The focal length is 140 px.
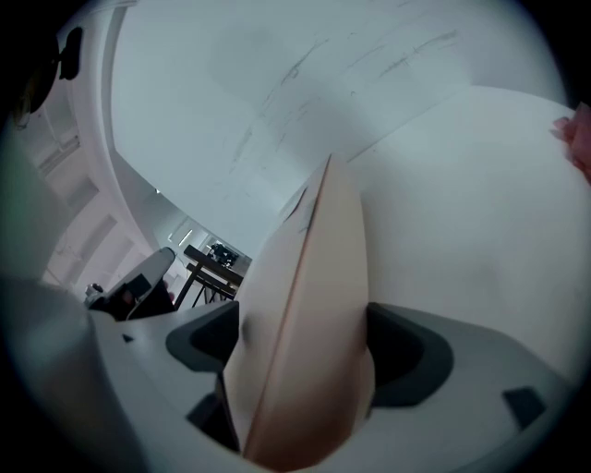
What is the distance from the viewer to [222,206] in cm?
67.6

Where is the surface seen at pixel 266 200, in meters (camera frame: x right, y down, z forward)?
(-0.135, -0.153, 0.570)

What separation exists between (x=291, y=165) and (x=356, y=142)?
0.215 metres

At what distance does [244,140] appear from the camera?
0.399 meters

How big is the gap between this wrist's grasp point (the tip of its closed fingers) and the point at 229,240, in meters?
0.950

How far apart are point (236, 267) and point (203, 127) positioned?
553.2 cm

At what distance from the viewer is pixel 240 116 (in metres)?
0.339

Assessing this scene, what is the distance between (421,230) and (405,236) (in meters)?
0.020

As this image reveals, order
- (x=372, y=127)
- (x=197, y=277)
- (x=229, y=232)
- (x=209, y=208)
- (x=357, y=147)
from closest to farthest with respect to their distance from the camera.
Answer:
(x=372, y=127)
(x=357, y=147)
(x=209, y=208)
(x=229, y=232)
(x=197, y=277)

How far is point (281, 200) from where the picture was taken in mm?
552

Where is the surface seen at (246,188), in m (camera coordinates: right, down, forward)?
(-0.220, -0.199, 0.551)

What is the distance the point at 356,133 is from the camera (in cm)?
31.3

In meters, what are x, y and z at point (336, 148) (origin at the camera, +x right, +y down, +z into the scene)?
(0.110, -0.254, 0.357)

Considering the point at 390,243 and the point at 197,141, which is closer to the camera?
the point at 390,243

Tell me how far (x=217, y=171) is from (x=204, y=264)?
1793 millimetres

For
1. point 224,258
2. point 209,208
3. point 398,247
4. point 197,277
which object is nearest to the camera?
point 398,247

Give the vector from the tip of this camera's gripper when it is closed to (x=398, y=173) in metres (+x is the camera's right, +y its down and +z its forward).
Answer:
(0.184, -0.165, 0.098)

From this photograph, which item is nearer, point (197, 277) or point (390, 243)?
point (390, 243)

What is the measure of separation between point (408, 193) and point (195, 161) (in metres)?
0.751

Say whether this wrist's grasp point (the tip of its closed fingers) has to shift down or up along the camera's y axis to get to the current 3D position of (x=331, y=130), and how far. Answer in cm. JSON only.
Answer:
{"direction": "up", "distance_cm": 34.3}

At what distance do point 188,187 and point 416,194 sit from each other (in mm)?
918

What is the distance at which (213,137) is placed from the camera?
15.81 inches

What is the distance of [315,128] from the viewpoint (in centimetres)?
33.3

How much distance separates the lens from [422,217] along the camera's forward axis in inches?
5.37

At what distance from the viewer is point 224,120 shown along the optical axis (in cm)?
35.3

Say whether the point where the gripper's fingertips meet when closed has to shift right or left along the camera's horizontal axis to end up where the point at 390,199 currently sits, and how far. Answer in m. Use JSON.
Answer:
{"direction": "right", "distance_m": 0.152}

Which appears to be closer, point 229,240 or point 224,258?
point 229,240
